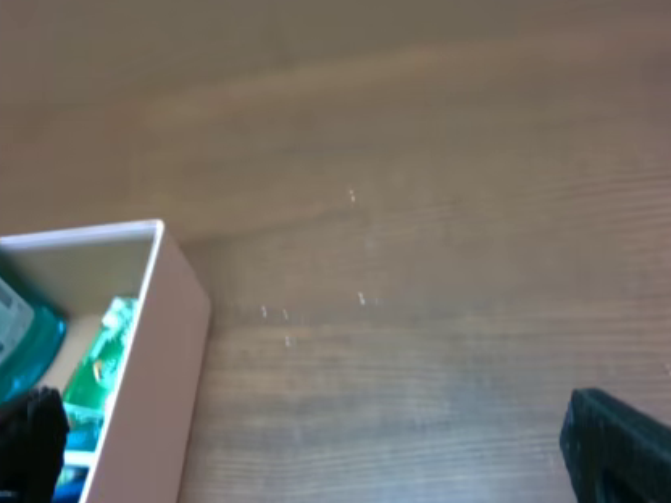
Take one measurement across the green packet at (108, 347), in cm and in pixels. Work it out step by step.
Physical size ≈ 9.8 cm
Edges: (73, 426), (130, 298)
Size in pixels = sqrt((130 - 73)^2 + (426 - 298)^2) = 140 px
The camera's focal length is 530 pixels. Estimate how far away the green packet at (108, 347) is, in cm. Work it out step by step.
Depth = focal length * physical size / size in pixels = 530 * 9.8 / 140 = 37.1 cm
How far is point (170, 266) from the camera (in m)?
0.351
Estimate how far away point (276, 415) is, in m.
0.352
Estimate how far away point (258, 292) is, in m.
0.424
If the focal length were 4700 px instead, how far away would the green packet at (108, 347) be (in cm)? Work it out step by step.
Depth = focal length * physical size / size in pixels = 4700 * 9.8 / 140 = 329.0 cm
